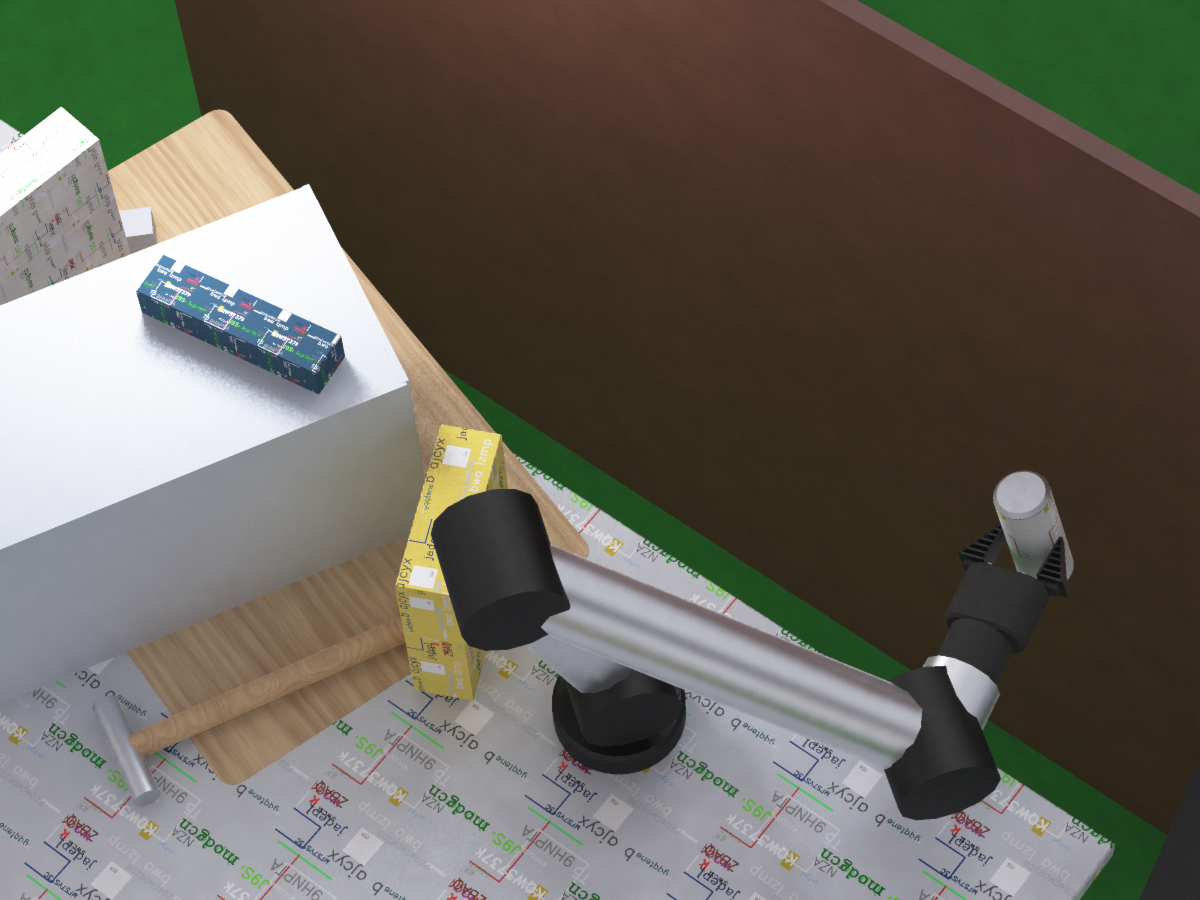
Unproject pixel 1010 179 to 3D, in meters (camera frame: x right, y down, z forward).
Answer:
(0.377, -0.248, 3.112)

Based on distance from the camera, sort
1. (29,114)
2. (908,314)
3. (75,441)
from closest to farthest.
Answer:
(75,441) < (908,314) < (29,114)

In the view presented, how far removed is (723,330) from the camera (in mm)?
3707

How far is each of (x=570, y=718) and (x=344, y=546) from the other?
0.961ft

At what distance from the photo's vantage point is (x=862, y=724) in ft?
9.80

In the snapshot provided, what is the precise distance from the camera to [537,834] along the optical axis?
316.1 cm

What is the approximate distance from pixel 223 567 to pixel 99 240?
37.8 centimetres

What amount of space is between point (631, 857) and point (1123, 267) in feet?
2.32

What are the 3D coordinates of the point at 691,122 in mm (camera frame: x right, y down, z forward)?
(92, -330, 3416)

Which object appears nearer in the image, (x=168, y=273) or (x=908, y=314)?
(x=168, y=273)

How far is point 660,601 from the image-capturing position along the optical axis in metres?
2.94

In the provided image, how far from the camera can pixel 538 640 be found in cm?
296.8

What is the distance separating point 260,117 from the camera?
13.392ft

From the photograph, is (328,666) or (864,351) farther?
(864,351)

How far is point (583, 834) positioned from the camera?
3.16 metres

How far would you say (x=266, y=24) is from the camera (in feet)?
12.74

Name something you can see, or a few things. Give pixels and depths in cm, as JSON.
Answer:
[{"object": "cube", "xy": [139, 228], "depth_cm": 348.6}, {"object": "can", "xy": [1029, 520], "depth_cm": 308.1}]

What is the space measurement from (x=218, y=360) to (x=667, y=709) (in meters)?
0.52
